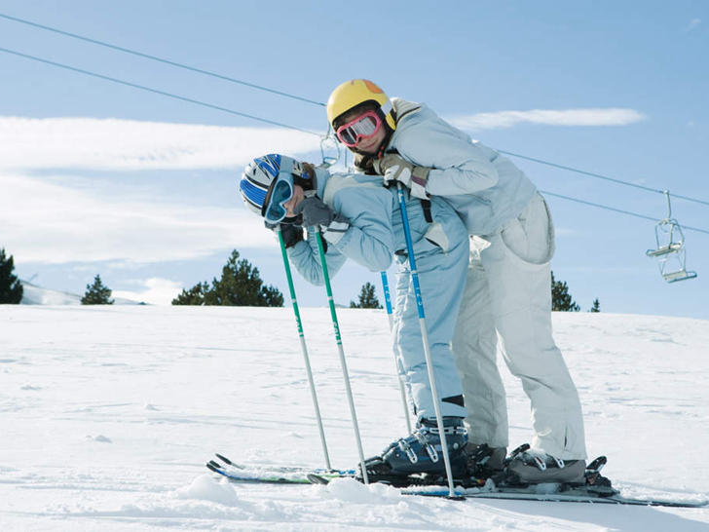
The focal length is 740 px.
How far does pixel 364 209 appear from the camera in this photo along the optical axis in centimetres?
327

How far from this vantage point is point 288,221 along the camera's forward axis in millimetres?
3534

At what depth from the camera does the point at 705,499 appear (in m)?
3.36

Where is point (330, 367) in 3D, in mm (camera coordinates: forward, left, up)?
(8475, 273, -1167)

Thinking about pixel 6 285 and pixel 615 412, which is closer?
pixel 615 412

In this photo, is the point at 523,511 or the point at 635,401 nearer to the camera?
the point at 523,511

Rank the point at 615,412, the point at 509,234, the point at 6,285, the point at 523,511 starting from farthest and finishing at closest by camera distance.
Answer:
the point at 6,285, the point at 615,412, the point at 509,234, the point at 523,511

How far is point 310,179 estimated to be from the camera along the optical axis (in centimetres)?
348

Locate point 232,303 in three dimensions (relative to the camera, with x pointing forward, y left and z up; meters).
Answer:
(30.86, 5.09, -1.56)

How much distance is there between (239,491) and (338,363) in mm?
5689

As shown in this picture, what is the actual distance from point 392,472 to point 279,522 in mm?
1034

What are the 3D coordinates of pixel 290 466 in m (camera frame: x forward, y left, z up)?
(4.00, 0.34, -1.08)

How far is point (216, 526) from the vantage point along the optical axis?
2350 mm

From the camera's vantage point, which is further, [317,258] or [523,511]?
[317,258]

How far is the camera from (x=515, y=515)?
2.83 meters

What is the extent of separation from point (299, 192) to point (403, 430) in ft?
8.46

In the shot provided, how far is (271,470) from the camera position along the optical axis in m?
3.70

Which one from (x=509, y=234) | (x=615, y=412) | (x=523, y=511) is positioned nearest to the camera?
(x=523, y=511)

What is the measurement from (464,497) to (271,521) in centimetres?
93

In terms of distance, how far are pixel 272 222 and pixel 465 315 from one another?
112 centimetres

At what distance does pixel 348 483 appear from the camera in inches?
113

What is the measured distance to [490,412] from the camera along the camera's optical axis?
3.81 meters

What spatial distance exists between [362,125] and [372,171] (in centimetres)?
31
